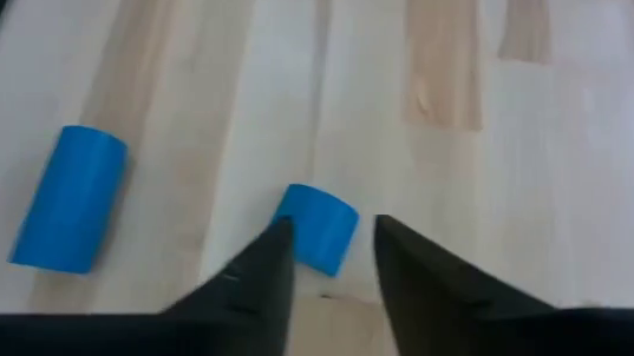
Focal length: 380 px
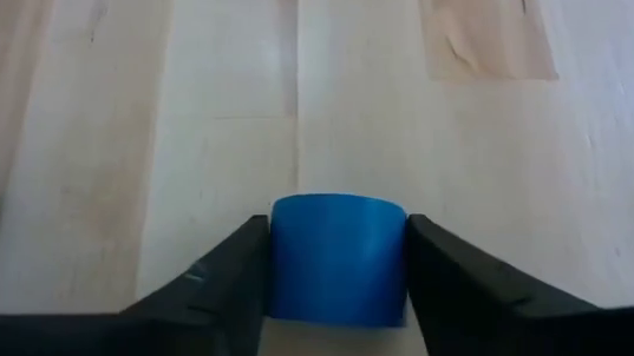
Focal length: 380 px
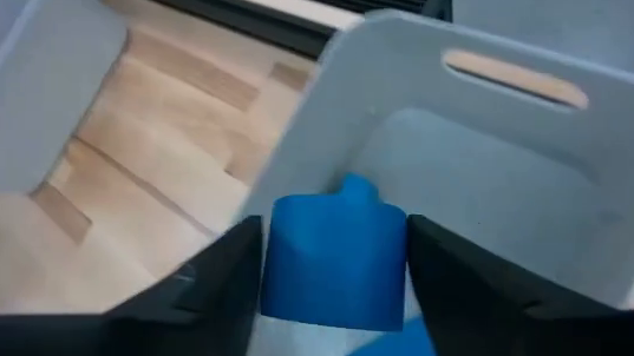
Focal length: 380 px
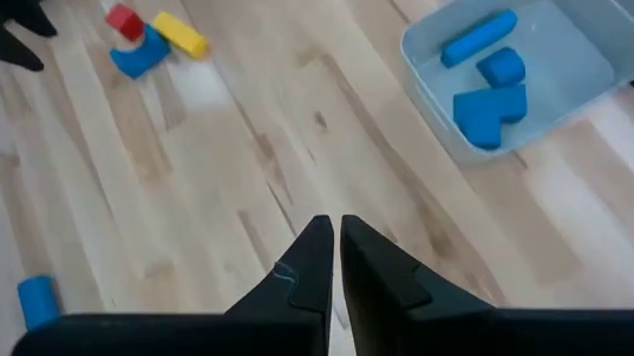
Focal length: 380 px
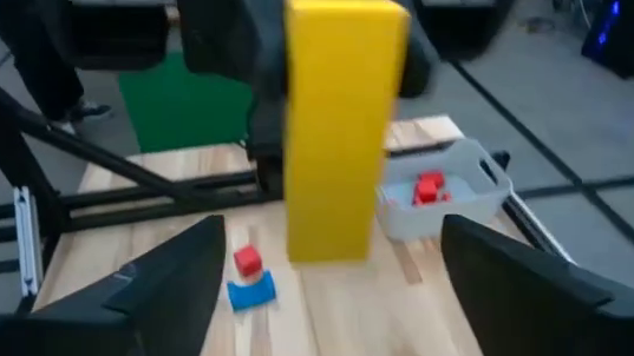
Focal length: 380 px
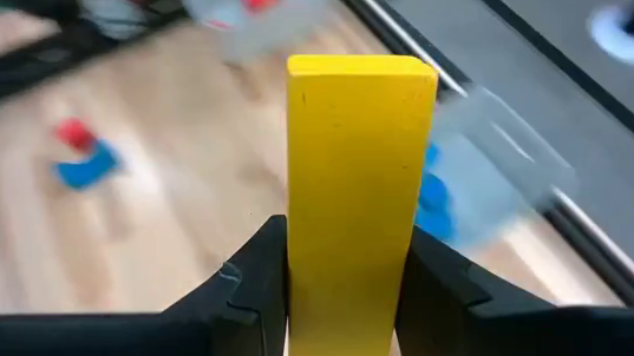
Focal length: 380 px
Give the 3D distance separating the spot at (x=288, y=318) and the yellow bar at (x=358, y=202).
The spot at (x=288, y=318) and the yellow bar at (x=358, y=202) are 3.0cm apart.
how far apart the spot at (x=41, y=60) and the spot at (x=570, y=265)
A straight line from the spot at (x=41, y=60) to the spot at (x=570, y=265) would be 71.8cm long.
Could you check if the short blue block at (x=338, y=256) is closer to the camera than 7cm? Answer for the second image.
No.
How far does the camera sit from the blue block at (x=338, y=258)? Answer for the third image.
The blue block at (x=338, y=258) appears at a camera distance of 8.5cm.
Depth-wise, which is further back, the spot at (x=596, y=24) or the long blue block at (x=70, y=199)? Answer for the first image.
Of the pair the spot at (x=596, y=24) and the long blue block at (x=70, y=199), the one farther out is the spot at (x=596, y=24).
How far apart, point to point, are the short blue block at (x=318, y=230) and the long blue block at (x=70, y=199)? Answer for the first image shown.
Straight-line distance, the short blue block at (x=318, y=230) to the long blue block at (x=70, y=199): 10.5cm.
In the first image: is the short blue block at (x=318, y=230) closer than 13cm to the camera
No.
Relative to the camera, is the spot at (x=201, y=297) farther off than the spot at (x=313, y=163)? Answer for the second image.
No.
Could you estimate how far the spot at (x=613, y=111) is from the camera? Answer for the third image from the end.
The camera is separated from the spot at (x=613, y=111) by 37.5cm.
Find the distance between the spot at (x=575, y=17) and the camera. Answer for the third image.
The distance from the camera to the spot at (x=575, y=17) is 98.8cm.
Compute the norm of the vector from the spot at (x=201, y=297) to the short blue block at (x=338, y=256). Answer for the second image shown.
Going straight from the spot at (x=201, y=297) to the short blue block at (x=338, y=256) covers 3.5cm.
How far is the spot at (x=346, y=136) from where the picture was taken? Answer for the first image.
The spot at (x=346, y=136) lies at roughly 20.1cm from the camera.
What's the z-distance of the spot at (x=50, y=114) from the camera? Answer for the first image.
In camera coordinates, the spot at (x=50, y=114) has a depth of 19.5cm.
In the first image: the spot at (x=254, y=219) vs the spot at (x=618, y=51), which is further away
Of the spot at (x=254, y=219) and the spot at (x=618, y=51), the one sitting further away is the spot at (x=618, y=51).
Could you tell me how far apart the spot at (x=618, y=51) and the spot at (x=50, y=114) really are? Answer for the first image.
The actual distance between the spot at (x=618, y=51) and the spot at (x=50, y=114) is close to 32.2cm.
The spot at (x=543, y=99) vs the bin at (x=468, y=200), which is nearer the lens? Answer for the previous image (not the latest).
When the spot at (x=543, y=99) and the bin at (x=468, y=200) are compared by distance to the camera, the closer is the bin at (x=468, y=200).
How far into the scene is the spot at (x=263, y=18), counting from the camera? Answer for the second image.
The spot at (x=263, y=18) appears at a camera distance of 11.4cm.
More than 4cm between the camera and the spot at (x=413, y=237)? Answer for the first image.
Yes.
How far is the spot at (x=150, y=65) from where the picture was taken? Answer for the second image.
Along the camera's viewing axis, the spot at (x=150, y=65) is 10.9cm out.
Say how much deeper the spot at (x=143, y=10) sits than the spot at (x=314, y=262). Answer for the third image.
The spot at (x=143, y=10) sits deeper in the scene than the spot at (x=314, y=262), by 25.5cm.
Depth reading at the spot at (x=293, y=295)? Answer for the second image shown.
Seen from the camera, the spot at (x=293, y=295) lies at a depth of 8.8cm.
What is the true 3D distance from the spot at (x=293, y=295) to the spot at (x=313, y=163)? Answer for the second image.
The real-world distance between the spot at (x=293, y=295) and the spot at (x=313, y=163) is approximately 3.4cm.
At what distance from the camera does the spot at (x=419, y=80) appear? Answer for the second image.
The range from the camera to the spot at (x=419, y=80) is 10.9cm.
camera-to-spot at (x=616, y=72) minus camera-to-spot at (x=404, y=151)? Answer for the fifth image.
The spot at (x=616, y=72) is more remote from the camera than the spot at (x=404, y=151) by 208.7cm.
